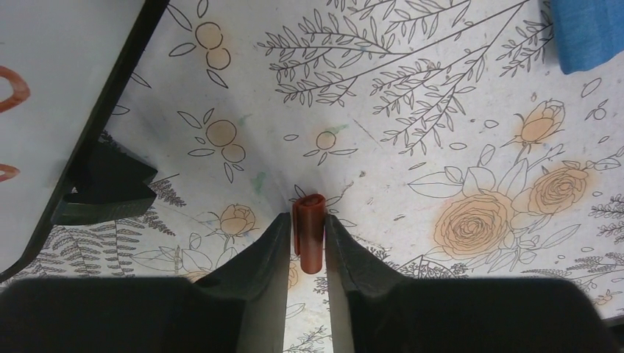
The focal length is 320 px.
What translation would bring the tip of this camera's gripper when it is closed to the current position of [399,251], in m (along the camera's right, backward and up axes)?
(0.047, -0.016, -0.019)

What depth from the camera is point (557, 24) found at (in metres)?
0.107

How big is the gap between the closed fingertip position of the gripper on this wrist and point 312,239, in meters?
0.010

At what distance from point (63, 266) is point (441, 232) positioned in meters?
0.194

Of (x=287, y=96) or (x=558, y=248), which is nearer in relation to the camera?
(x=287, y=96)

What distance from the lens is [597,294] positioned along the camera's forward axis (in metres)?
0.190

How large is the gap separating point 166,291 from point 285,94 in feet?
0.329

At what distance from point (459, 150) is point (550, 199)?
0.059 meters

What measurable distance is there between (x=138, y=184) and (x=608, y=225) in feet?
0.743

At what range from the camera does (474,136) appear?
0.440 feet

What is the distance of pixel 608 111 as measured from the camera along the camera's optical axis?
13.1cm

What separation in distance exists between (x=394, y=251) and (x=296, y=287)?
0.187ft

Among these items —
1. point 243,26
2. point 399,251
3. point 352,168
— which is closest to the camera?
point 243,26

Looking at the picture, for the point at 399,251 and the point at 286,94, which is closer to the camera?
the point at 286,94

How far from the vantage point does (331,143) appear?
0.436 feet

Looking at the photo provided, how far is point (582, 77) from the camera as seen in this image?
123 mm

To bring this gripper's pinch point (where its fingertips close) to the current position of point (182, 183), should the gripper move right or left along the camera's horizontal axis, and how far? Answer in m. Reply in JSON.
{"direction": "left", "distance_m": 0.056}

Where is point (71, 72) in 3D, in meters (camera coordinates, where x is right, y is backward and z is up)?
(-0.063, -0.081, 0.028)

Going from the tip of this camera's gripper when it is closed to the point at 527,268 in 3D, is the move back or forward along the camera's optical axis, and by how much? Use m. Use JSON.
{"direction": "forward", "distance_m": 0.027}

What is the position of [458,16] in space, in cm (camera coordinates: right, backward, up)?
(5.1, -11.1, 5.8)

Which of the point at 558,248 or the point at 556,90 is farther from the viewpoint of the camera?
the point at 558,248

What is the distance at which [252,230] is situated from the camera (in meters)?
0.155

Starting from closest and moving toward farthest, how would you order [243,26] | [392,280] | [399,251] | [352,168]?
1. [392,280]
2. [243,26]
3. [352,168]
4. [399,251]

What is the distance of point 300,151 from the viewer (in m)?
0.135

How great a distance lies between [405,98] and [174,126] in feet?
0.306

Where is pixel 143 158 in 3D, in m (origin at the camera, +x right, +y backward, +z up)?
(-0.072, -0.133, 0.009)

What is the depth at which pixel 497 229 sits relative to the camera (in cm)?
16.1
